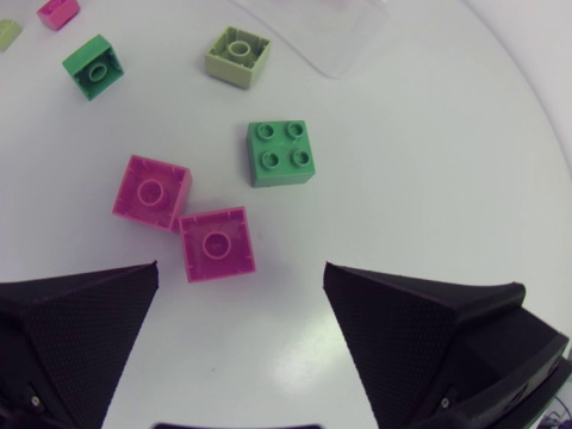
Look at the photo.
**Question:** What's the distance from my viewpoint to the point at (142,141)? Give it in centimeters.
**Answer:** 14 cm

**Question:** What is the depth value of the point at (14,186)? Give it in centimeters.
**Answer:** 11 cm

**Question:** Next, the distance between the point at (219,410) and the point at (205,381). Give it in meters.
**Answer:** 0.02 m

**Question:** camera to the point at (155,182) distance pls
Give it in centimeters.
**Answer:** 12 cm

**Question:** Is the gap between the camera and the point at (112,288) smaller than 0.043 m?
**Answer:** nope

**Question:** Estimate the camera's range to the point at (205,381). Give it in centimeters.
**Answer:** 13 cm

